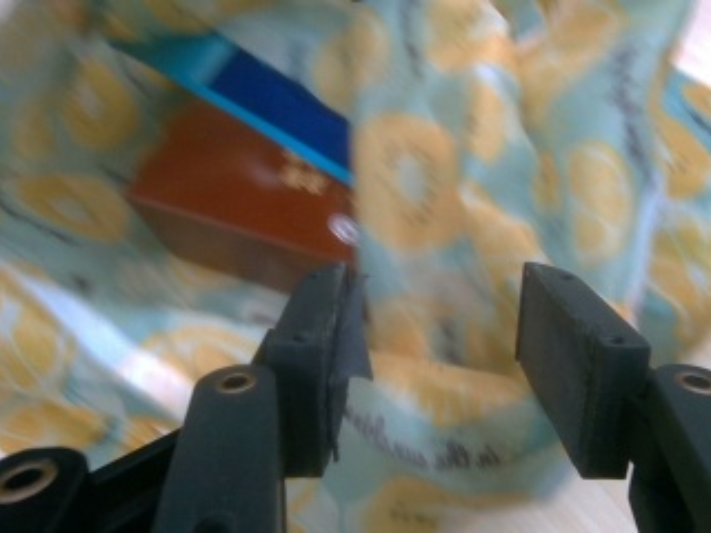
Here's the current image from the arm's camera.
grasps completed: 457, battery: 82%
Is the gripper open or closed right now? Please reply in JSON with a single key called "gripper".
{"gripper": "open"}

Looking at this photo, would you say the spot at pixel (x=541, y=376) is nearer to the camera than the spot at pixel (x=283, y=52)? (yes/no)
Yes

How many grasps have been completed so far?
So far, 457 grasps have been completed.

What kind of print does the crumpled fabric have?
Yellow fruit slices and dark lettering

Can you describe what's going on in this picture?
Two dark gripper fingers reach over a rumpled light blue fabric printed with yellow fruit. A reddish-brown box and a flat blue item lie partly covered in its folds. The view is rather blurry, and a pale surface shows at the edges.

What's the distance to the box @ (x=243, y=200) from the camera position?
About 18 cm

